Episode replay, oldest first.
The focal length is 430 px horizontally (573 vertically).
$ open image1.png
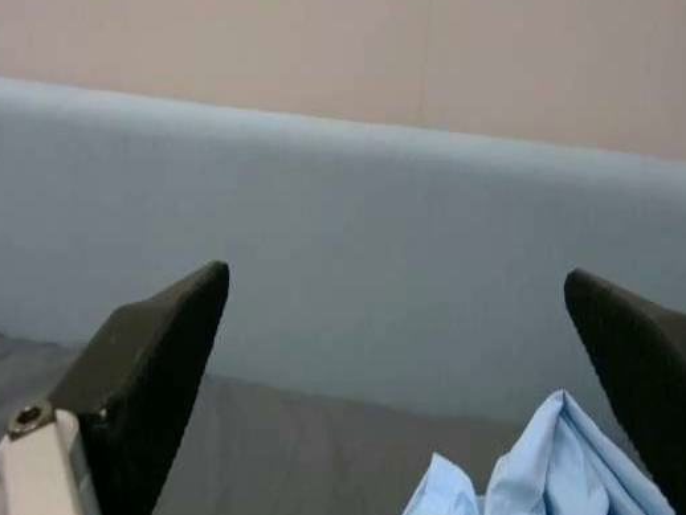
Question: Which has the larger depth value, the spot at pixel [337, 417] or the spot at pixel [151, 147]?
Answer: The spot at pixel [151, 147]

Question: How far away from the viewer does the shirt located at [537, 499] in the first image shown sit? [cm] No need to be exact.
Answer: 42 centimetres

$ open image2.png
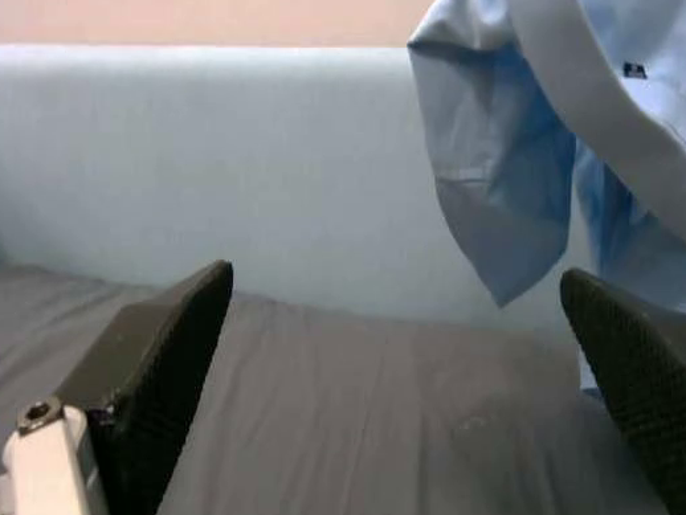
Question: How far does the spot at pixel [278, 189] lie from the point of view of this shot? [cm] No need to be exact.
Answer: 86 centimetres

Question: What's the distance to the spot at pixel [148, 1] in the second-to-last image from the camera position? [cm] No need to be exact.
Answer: 89 centimetres

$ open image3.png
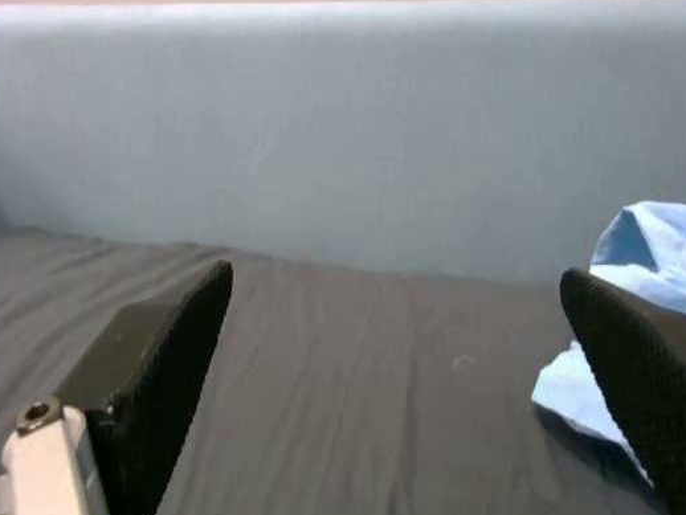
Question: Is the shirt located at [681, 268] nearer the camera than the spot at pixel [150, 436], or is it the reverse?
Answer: The spot at pixel [150, 436]

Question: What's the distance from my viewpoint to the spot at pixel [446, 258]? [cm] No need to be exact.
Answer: 84 centimetres

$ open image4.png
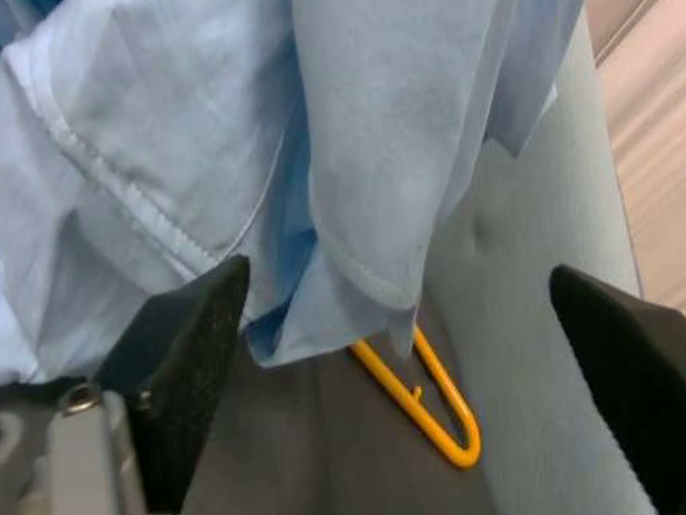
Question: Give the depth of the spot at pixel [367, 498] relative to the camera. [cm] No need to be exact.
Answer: 29 centimetres

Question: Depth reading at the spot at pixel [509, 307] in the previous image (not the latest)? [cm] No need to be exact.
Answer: 66 centimetres

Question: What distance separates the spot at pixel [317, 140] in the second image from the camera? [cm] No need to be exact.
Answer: 82 centimetres

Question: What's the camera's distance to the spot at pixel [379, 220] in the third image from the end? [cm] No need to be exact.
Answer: 82 centimetres

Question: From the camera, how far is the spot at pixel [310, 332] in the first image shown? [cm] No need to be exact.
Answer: 81 centimetres

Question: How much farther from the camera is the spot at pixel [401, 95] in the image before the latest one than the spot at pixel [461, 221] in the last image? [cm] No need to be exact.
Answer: 34 centimetres

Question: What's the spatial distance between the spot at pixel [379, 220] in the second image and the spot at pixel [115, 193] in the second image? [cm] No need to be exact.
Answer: 58 centimetres

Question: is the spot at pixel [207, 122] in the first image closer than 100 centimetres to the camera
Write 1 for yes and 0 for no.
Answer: 1

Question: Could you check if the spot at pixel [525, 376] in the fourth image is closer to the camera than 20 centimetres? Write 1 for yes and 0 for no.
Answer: 0

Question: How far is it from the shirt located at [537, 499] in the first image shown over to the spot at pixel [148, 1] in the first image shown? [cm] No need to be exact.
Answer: 94 centimetres

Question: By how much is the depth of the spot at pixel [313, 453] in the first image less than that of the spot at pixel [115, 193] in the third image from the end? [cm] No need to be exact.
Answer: 36 centimetres

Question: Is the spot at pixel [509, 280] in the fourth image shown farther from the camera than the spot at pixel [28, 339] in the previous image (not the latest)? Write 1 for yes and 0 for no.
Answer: 0

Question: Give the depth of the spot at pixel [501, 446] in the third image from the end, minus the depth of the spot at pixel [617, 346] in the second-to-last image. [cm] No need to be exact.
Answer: 40 centimetres

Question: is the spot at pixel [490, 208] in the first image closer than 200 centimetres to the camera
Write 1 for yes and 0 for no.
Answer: 1

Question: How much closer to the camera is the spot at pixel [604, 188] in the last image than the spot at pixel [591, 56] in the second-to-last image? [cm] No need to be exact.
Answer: 33 centimetres

